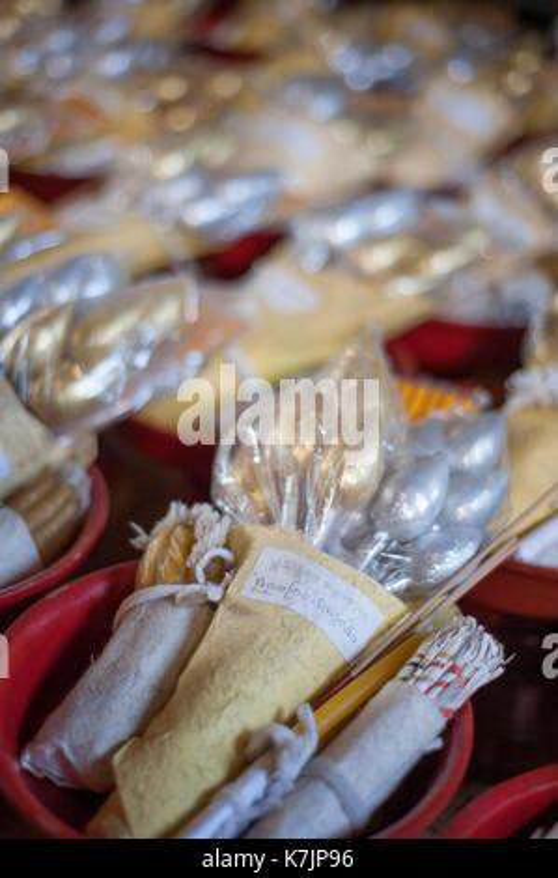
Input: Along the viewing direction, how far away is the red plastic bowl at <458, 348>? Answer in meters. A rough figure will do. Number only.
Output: 1.20
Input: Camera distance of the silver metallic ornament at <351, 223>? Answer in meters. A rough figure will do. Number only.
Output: 1.28
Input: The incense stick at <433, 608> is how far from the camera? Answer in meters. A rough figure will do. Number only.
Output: 0.79
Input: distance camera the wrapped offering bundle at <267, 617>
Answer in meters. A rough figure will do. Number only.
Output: 0.75
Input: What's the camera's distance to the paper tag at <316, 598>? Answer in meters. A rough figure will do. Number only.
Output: 0.76
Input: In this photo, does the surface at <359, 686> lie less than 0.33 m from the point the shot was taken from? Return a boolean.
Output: False
